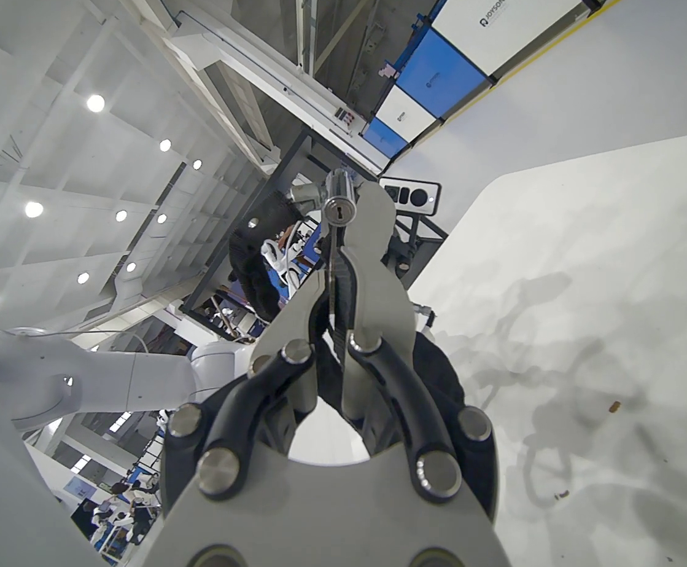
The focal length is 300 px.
larger camera distance pixel (428, 116) or pixel (576, 434): pixel (428, 116)
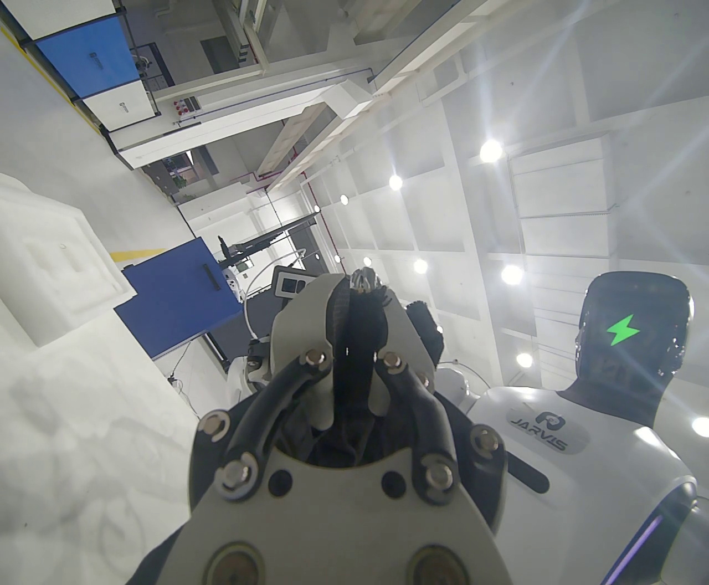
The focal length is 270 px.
larger camera distance pixel (513, 254) or pixel (573, 205): pixel (513, 254)
